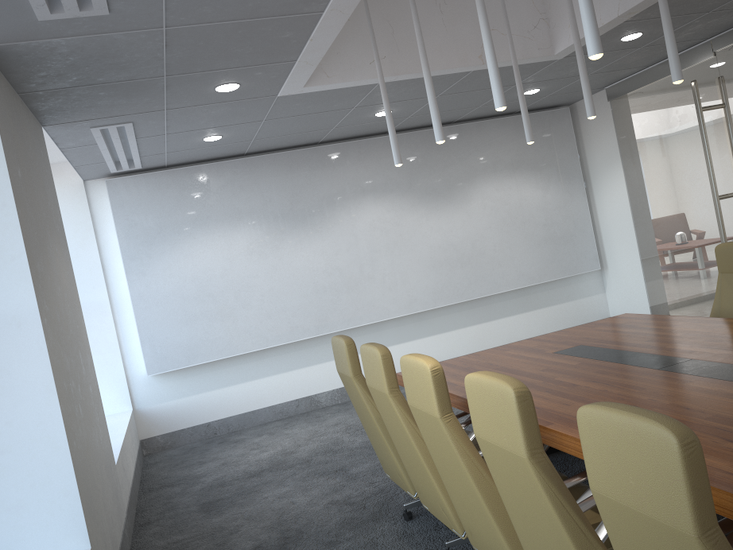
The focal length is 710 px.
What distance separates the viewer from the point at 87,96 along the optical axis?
5.33m

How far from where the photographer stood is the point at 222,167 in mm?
9048

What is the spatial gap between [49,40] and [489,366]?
3.68 meters

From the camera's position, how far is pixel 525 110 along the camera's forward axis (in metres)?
6.53

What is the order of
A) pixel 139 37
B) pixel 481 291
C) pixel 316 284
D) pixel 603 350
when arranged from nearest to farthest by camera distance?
1. pixel 139 37
2. pixel 603 350
3. pixel 316 284
4. pixel 481 291

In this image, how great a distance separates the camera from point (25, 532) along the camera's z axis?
13.1 ft

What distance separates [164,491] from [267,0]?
5.01m

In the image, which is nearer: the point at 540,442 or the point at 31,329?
the point at 540,442

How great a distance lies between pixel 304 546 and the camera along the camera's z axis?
498cm

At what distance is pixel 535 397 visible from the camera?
4.18 m

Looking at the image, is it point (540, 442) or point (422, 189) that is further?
point (422, 189)

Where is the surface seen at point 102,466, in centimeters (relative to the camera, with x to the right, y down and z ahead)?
(-192, 140, 518)

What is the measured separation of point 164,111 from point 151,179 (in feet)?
9.02

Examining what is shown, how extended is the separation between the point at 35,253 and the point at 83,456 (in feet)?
4.26

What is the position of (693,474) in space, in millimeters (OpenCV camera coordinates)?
(757, 461, 1618)

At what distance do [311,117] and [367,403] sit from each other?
158 inches

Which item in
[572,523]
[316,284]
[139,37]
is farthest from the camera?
[316,284]

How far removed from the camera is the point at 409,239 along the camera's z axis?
9.70 m

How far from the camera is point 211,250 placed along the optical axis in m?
8.99

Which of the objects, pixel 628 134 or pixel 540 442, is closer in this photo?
pixel 540 442

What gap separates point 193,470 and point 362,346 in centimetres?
423

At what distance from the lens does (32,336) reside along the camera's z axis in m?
4.02

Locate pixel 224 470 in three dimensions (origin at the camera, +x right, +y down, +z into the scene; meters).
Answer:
(-1.48, 2.04, 7.43)
